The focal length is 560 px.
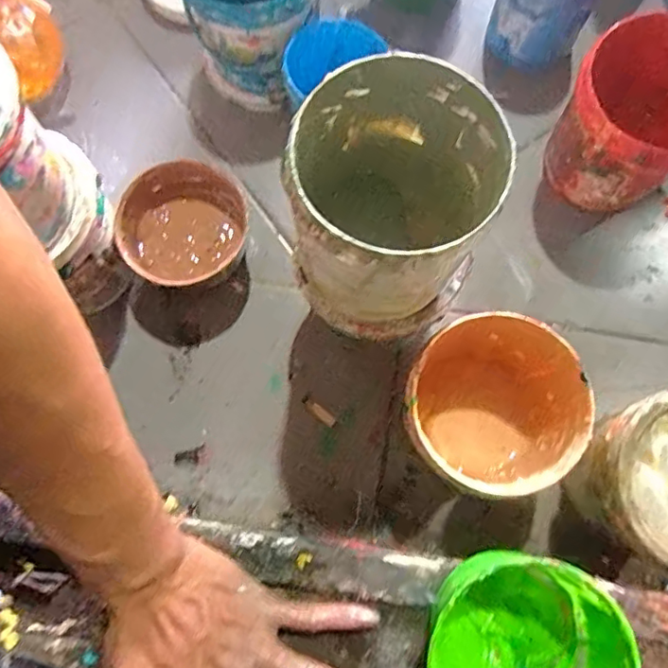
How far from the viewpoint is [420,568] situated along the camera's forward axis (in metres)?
0.366

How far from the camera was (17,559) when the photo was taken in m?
0.378

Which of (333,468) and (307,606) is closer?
(307,606)

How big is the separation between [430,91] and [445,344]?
227mm

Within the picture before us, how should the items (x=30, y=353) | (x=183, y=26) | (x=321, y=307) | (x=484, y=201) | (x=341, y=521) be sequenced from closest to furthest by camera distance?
1. (x=30, y=353)
2. (x=484, y=201)
3. (x=321, y=307)
4. (x=341, y=521)
5. (x=183, y=26)

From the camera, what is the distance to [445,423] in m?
0.486

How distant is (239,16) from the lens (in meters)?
0.458

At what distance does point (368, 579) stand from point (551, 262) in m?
0.347

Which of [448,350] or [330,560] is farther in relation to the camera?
[448,350]

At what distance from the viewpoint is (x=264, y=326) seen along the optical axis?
529 millimetres

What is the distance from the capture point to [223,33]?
48.0 centimetres

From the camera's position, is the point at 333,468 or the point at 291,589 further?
the point at 333,468

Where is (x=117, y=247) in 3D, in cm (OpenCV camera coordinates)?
(-18.0, -7.2, 46.9)

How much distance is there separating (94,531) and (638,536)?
34.0 cm

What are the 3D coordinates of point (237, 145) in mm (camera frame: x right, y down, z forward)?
(-99, -193, 574)

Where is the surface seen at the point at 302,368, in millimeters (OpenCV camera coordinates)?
(-29, 32, 519)

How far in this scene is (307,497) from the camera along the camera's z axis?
1.620ft

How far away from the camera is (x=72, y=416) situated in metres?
0.252

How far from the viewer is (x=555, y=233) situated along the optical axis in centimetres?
55.4

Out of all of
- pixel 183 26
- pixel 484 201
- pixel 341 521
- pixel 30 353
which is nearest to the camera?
pixel 30 353

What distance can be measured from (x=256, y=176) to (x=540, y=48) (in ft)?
1.006

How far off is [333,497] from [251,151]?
0.347 m

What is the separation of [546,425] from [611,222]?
0.230 metres
